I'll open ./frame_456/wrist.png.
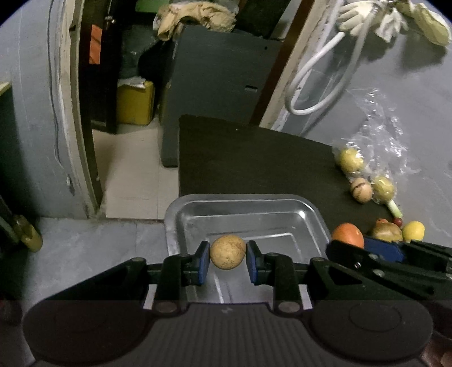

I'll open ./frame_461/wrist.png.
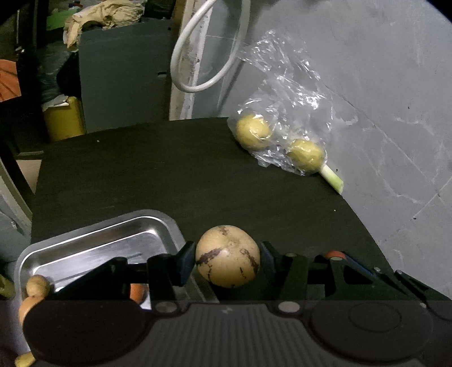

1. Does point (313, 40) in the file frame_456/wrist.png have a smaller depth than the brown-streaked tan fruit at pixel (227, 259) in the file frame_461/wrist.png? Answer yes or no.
no
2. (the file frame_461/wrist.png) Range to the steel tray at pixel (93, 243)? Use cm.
18.7 cm
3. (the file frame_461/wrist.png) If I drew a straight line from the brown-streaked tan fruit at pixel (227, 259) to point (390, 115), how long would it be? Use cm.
31.1 cm
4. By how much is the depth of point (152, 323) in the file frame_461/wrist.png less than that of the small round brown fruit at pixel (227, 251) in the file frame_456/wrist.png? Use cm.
9.0 cm
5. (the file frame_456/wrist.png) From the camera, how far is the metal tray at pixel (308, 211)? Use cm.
28.1 cm
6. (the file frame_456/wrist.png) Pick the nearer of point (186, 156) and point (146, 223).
point (186, 156)
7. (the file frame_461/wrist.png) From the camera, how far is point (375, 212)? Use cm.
29.2 cm
